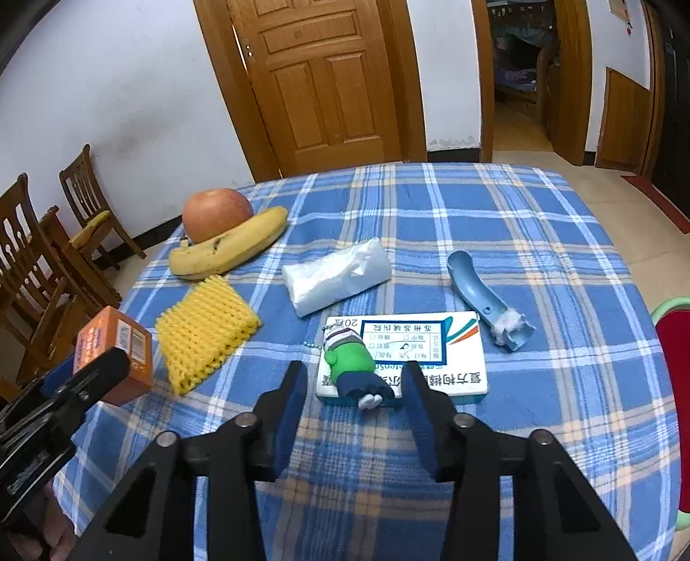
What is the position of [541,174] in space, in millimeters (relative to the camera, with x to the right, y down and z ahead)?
(250, -142, 273)

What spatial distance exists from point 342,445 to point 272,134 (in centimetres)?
173.9

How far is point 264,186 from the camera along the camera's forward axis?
37.6 centimetres

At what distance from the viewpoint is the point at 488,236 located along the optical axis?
21.2 centimetres

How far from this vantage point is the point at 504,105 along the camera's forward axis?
2.733 meters

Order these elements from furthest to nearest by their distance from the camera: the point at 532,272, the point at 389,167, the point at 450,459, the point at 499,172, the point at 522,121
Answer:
the point at 522,121, the point at 389,167, the point at 499,172, the point at 532,272, the point at 450,459

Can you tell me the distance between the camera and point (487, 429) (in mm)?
67

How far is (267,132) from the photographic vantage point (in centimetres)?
148.0

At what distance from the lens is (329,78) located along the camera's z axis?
1273 millimetres

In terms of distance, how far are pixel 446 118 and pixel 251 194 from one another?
4.489 ft

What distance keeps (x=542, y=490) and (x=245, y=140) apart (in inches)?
62.90

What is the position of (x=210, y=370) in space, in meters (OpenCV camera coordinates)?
(-0.095, 0.062, 0.172)

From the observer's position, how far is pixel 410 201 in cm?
26.8

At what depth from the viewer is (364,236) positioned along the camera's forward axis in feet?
0.791

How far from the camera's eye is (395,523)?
0.092m

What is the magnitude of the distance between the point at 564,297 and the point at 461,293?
0.274 ft

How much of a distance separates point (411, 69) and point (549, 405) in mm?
1497

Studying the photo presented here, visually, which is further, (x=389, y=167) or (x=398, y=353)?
(x=389, y=167)

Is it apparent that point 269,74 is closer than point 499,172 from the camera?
No

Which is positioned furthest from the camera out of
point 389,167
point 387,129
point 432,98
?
point 387,129

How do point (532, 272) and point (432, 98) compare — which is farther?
point (432, 98)

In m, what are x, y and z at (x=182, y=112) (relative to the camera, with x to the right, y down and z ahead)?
(-0.860, -0.906, 1.090)

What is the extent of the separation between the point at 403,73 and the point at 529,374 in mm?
1482
